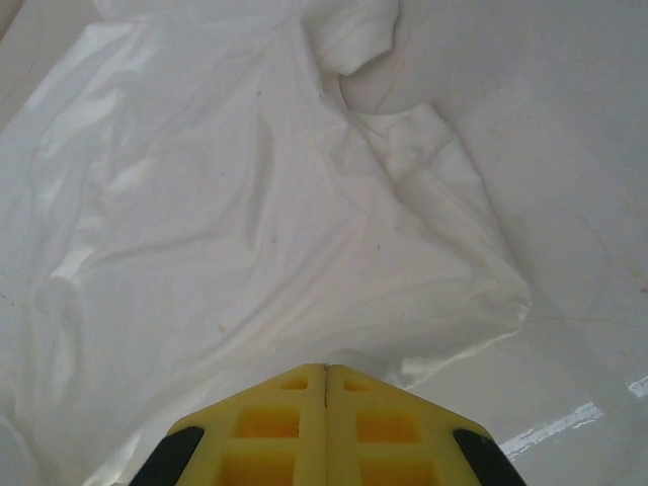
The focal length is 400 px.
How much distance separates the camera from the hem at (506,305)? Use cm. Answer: 25.6 cm
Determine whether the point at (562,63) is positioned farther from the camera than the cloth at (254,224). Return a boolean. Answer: false
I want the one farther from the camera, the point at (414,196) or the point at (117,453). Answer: the point at (117,453)
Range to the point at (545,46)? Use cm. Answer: 24.4 cm
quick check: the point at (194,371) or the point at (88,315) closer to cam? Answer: the point at (194,371)
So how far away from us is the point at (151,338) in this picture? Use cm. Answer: 38.1 cm
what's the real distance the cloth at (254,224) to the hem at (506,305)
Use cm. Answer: 19.9 cm
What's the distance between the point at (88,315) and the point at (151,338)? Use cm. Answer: 9.2 cm
